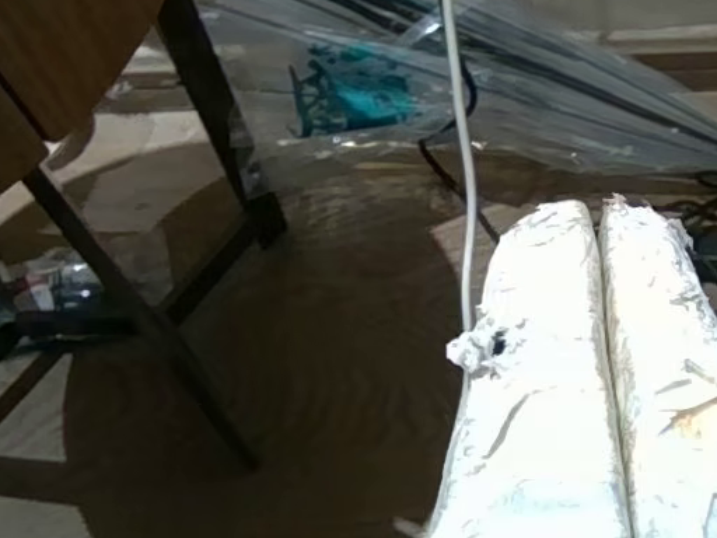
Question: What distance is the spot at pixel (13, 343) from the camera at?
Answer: 0.844m.

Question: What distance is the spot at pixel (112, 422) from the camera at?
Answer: 0.804m.

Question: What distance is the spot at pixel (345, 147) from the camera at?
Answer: 0.803m.

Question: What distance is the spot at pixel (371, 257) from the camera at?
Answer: 0.844m.

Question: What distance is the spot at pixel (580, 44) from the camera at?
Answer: 0.762m.

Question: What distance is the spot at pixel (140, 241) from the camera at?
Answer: 0.901m.

